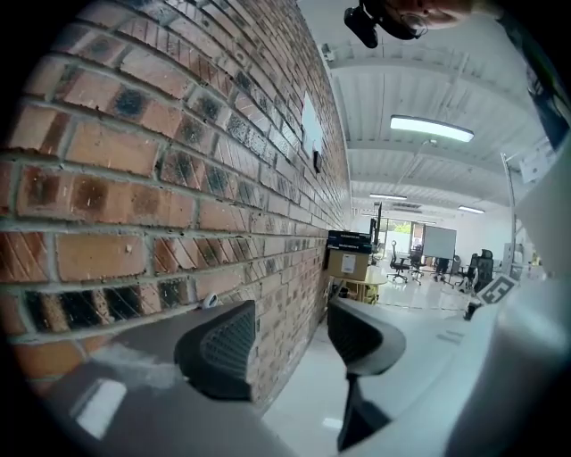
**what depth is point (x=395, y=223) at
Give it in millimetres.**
4310 mm.

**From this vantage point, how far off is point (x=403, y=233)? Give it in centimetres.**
411.4 cm.

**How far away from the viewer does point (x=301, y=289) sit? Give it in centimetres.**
65.4 cm.

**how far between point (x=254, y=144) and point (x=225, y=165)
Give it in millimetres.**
100 mm.

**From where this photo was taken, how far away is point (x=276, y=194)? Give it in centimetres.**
36.5 cm.

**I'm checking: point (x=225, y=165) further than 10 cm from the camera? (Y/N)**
Y.

